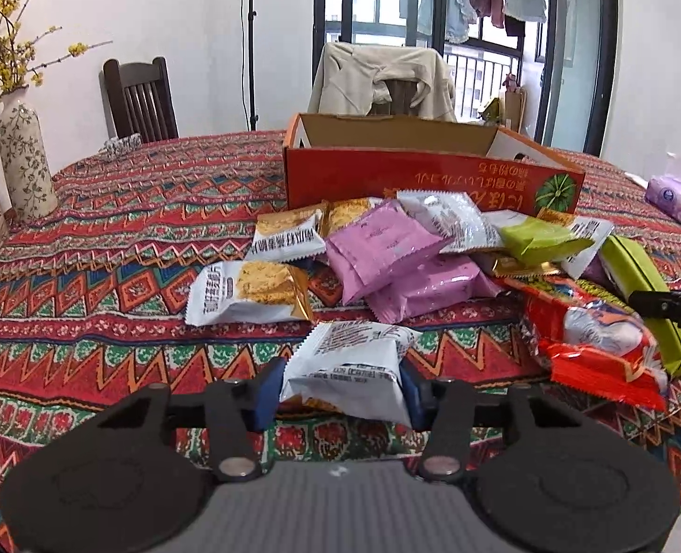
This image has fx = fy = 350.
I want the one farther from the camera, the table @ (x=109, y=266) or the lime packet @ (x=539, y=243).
table
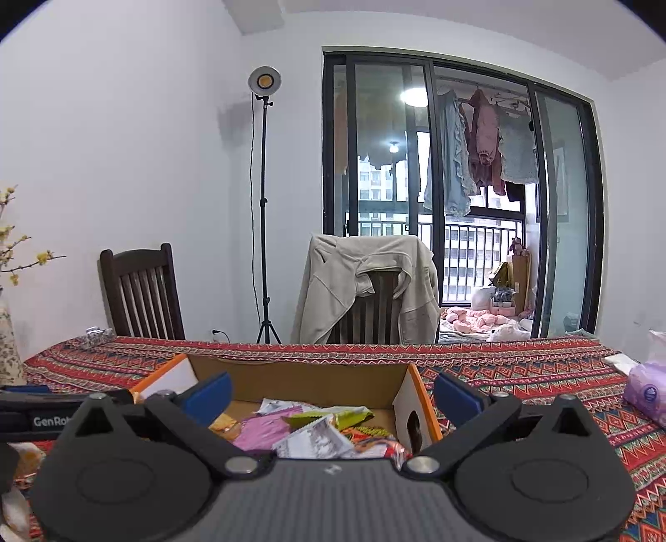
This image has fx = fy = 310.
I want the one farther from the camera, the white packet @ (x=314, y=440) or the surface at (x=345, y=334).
surface at (x=345, y=334)
